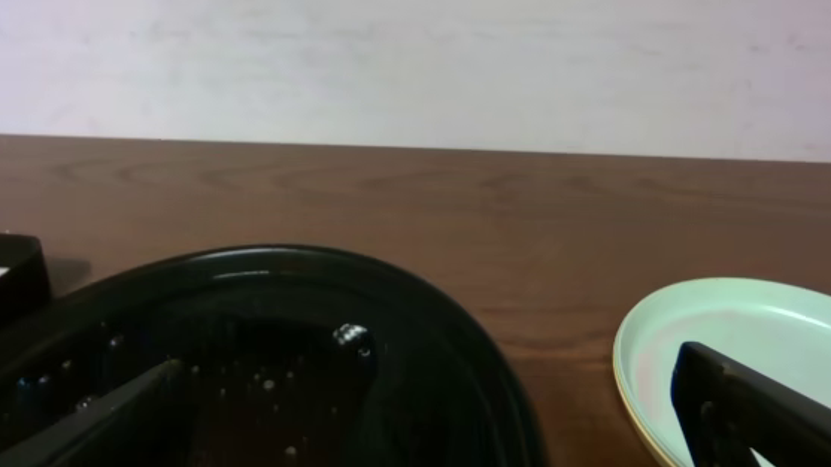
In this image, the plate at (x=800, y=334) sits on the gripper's right.
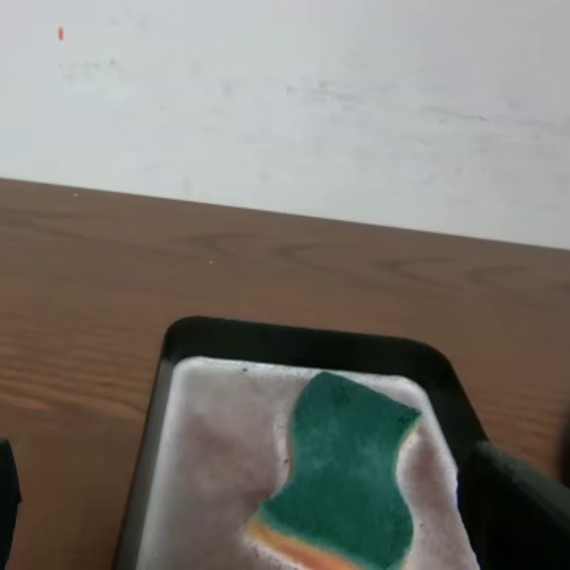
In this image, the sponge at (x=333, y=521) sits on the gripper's right.
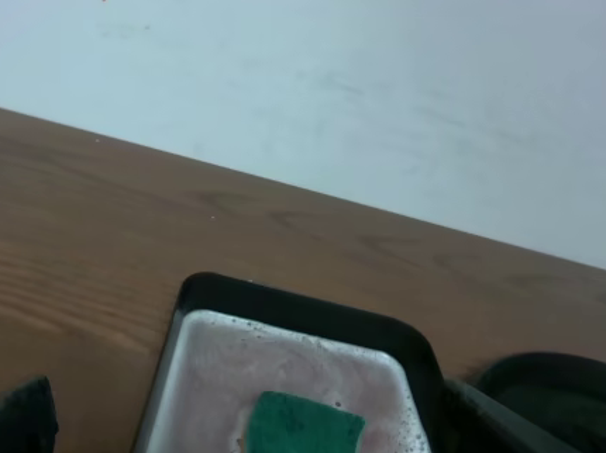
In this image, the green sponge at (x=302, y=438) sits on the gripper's right.
